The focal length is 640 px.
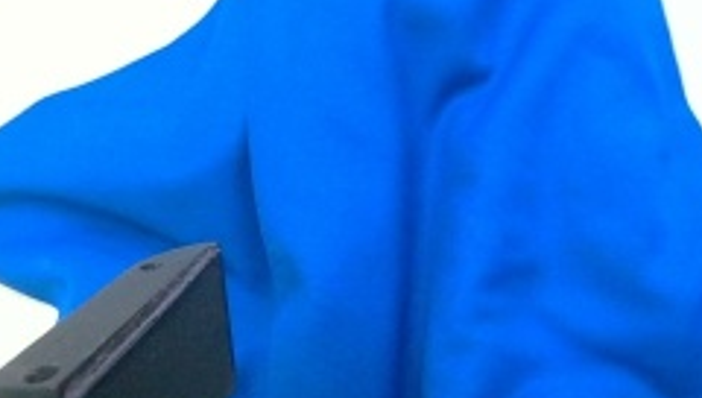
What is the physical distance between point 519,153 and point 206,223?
0.056 meters

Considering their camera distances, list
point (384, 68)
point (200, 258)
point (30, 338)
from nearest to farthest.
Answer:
point (200, 258) → point (384, 68) → point (30, 338)

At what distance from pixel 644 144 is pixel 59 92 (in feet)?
0.411

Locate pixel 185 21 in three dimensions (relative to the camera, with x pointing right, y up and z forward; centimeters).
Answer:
(-3.9, 4.3, 16.6)

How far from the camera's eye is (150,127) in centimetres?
12.2

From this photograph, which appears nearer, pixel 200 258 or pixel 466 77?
pixel 200 258

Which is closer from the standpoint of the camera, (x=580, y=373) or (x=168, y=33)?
(x=580, y=373)

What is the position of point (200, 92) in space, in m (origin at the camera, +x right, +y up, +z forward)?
(-0.030, 0.021, 0.135)

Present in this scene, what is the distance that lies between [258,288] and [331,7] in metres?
0.053

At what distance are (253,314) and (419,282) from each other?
0.029m

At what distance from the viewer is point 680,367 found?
0.345ft

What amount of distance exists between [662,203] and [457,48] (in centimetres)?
4.8

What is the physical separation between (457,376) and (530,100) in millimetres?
52

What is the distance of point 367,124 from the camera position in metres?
0.116

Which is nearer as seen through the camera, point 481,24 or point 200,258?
point 200,258

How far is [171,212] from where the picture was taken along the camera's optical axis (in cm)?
11.3

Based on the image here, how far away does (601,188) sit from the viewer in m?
0.112

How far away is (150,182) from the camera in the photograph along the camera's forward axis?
113 millimetres

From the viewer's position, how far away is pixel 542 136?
114 millimetres

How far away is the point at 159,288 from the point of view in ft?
0.270

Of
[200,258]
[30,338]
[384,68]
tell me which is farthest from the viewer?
[30,338]

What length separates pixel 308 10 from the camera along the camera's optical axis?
0.121 metres

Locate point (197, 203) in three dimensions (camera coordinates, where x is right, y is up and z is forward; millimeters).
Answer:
(-25, -1, 111)
